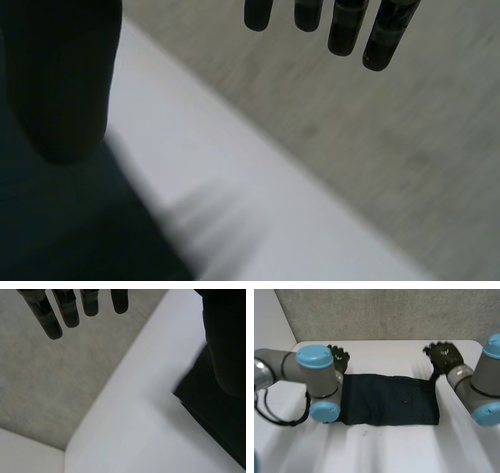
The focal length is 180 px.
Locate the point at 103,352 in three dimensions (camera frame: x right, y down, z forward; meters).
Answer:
(-0.065, -0.094, 0.598)

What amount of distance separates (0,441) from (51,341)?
33.5cm

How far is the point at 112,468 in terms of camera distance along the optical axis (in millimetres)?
348

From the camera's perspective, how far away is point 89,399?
63.2 cm

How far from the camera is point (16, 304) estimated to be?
49.6 centimetres

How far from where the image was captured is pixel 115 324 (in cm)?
58.3

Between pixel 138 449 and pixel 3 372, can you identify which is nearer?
pixel 138 449

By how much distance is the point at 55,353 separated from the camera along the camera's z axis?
0.559m

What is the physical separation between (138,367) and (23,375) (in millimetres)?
352

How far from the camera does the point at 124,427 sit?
0.392 m

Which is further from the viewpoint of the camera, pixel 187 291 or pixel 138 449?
pixel 187 291

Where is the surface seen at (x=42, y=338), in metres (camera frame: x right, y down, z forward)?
(-0.243, -0.127, 0.538)

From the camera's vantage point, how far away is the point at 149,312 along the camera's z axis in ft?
1.967

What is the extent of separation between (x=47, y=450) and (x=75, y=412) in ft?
0.506

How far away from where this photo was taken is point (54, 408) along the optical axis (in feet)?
2.001

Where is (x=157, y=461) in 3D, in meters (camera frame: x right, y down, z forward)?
(0.052, 0.121, 0.269)

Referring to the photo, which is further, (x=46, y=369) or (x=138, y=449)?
(x=46, y=369)

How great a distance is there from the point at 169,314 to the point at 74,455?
49.7 centimetres

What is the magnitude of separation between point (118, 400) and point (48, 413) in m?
0.277

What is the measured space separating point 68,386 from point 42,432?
0.190m

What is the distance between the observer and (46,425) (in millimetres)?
619
